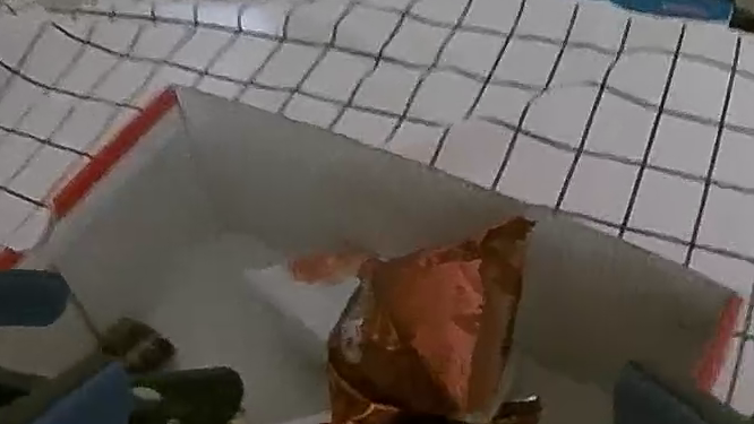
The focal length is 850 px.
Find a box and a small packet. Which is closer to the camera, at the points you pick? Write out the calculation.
Box: pixel (212, 189), depth: about 43.0 cm
Small packet: pixel (420, 347), depth: about 27.8 cm
Depths: 27.8 < 43.0
Answer: small packet
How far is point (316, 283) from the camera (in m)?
0.375
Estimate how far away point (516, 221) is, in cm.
29.9
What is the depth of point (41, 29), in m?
0.602
